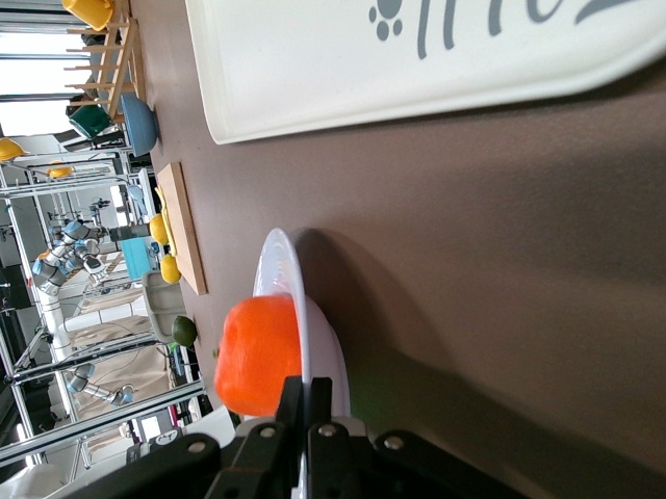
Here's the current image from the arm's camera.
* **d(the round lavender-white plate at column 280, row 277, the spot at column 534, row 330) (inches):** 5.5
* **d(the spot at column 299, row 182, the spot at column 316, row 311) (inches):** 3.4
* **d(the spot at column 229, row 272, the spot at column 619, row 327) (inches):** 18.0
